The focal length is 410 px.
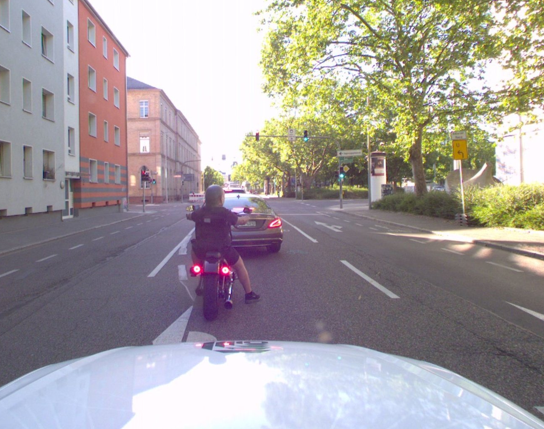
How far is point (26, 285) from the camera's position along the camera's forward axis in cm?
663

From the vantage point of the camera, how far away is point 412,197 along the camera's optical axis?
21.7 metres

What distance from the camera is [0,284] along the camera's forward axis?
6.73 m

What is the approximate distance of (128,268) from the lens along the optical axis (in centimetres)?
800

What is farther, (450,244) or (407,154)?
(407,154)

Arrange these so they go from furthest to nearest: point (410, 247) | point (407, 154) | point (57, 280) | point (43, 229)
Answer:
point (407, 154) → point (43, 229) → point (410, 247) → point (57, 280)

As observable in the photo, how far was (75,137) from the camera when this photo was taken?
20.5m

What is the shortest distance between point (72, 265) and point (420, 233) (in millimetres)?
11235

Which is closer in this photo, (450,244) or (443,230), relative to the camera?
(450,244)

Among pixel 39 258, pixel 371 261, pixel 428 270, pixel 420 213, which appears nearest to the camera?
pixel 428 270

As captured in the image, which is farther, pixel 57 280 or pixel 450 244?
pixel 450 244

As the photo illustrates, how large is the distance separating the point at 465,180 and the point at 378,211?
6.00 meters

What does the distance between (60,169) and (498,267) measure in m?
18.1

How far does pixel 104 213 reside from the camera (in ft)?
84.1

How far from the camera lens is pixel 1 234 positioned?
45.0 ft

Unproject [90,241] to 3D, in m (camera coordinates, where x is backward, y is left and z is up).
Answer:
(-12.49, 5.87, -0.86)

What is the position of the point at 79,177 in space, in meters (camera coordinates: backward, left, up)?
(-21.16, 10.63, 2.03)

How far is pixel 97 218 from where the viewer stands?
22.3m

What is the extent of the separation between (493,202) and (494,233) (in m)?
1.97

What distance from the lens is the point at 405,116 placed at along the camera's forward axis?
19.7 m

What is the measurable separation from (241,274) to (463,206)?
1328 centimetres

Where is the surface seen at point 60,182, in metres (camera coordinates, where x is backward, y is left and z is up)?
(-18.66, 10.35, 1.55)

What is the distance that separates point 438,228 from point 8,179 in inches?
629
